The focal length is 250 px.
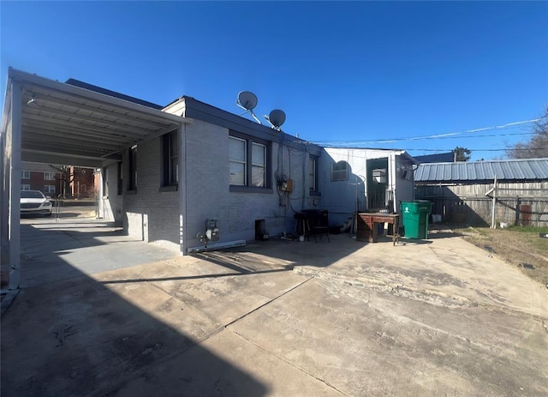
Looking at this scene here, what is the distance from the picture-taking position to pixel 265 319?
11.0 ft

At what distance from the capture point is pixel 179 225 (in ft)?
22.2

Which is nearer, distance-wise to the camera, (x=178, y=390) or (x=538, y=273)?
(x=178, y=390)

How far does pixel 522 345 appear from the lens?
278cm

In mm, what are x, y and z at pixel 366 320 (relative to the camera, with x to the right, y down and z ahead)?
(1218, 1594, 3328)

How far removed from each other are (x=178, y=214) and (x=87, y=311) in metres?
3.64

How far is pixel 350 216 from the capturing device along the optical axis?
11.1 meters

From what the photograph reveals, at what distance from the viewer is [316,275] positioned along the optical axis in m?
5.00

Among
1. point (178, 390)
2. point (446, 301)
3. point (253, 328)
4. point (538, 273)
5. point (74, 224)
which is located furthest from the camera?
point (74, 224)

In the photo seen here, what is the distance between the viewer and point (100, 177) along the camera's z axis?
15.2 metres

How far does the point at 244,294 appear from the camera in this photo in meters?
4.13

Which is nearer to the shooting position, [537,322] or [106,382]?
[106,382]

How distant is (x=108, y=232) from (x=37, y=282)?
6.21 meters

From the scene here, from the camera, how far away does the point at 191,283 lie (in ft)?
15.0

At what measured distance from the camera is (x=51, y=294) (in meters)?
3.92

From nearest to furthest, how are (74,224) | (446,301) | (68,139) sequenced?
(446,301)
(68,139)
(74,224)

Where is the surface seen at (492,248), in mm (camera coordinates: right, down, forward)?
(6539, 1484, 7590)

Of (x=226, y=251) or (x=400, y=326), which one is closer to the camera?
(x=400, y=326)

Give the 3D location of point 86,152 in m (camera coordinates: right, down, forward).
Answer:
(-7.67, -1.90, 10.41)

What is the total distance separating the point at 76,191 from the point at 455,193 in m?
55.2

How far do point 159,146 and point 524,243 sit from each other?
475 inches

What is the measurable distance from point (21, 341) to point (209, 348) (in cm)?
201

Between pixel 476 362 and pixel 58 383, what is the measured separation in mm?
3819
